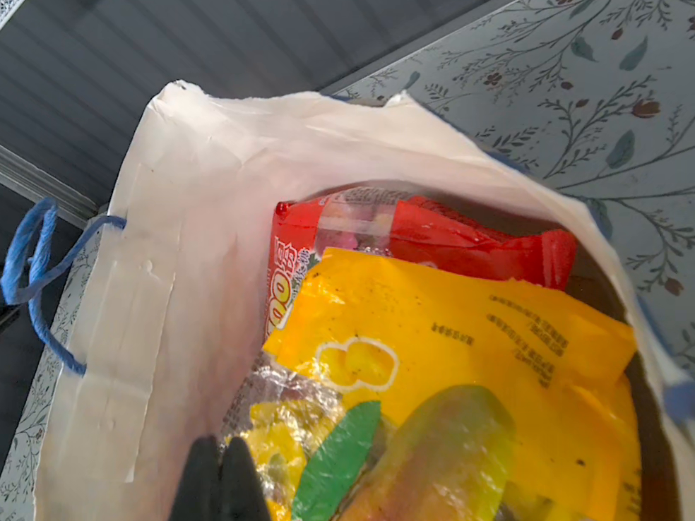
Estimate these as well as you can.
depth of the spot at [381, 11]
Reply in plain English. The depth at the spot at [381, 11] is 57.1 cm.
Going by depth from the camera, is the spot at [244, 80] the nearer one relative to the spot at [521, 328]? No
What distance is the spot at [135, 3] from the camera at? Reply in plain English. From where the picture was taken, the spot at [135, 3] is about 53.1 cm away.
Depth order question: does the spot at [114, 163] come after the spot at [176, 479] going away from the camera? Yes
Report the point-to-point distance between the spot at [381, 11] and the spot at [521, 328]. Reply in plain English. As the crow flies, the spot at [381, 11] to the spot at [521, 328] is 45.7 cm.
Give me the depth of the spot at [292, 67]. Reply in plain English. The z-distance from the camera to the spot at [292, 67] is 63.9 cm.
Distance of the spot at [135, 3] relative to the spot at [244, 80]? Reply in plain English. A straight line from the spot at [244, 80] to the spot at [135, 3] would be 18.2 cm long.
